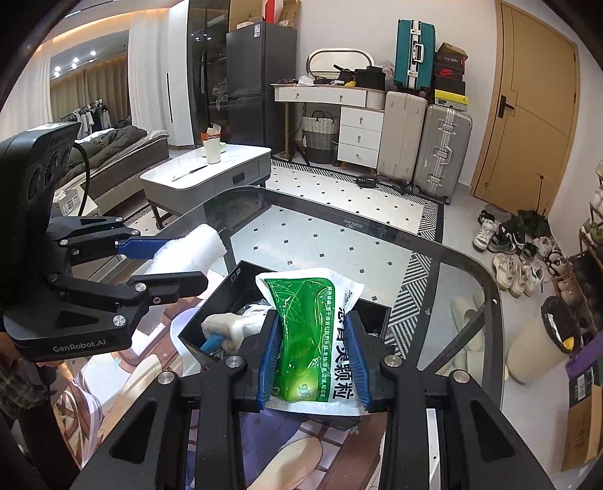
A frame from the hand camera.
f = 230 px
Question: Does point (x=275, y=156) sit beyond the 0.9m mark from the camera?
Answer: yes

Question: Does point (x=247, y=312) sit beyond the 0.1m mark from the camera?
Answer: yes

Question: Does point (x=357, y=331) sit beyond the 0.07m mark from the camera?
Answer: yes

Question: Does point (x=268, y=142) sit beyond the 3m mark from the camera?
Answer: no

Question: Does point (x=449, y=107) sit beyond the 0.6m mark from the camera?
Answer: yes

